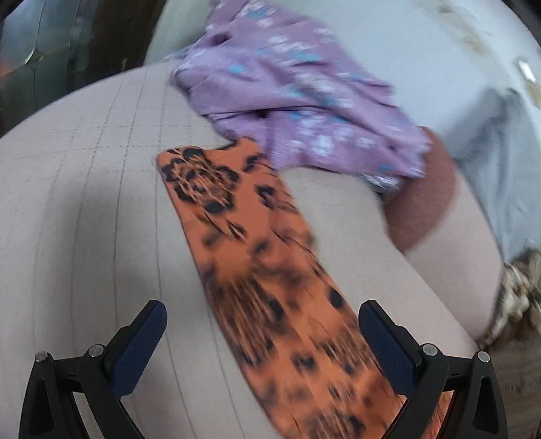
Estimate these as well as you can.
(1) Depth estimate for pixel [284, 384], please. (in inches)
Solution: 5.4
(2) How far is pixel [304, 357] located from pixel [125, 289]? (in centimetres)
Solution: 14.7
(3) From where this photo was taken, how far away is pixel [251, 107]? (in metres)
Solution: 0.249
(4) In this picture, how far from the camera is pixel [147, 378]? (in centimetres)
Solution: 10.0
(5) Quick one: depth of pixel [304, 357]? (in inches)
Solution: 6.2
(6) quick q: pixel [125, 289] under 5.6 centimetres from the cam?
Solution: no
